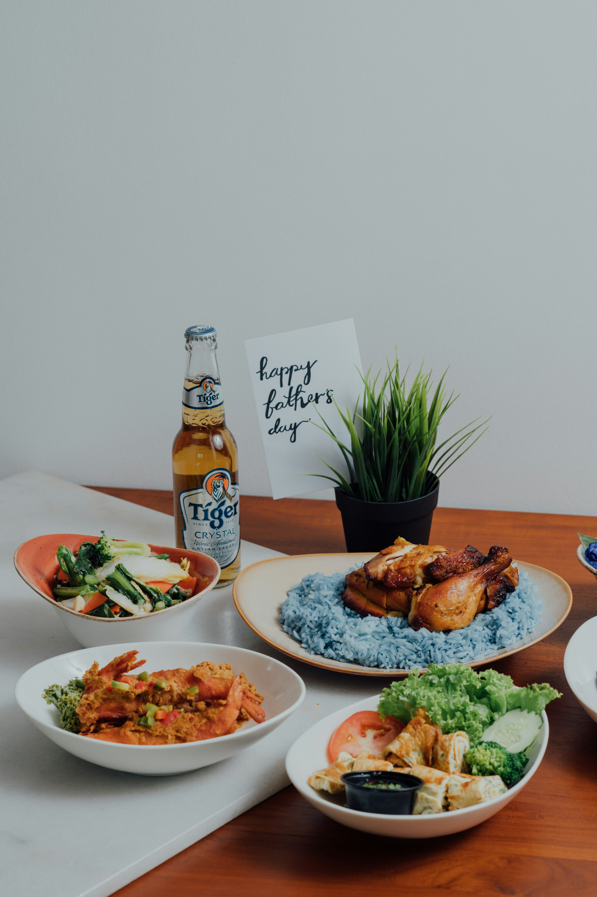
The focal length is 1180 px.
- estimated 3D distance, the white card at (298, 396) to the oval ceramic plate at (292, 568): 0.174 meters
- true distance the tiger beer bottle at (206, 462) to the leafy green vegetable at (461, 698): 0.354 meters
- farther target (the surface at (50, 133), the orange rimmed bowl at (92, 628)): The surface at (50, 133)
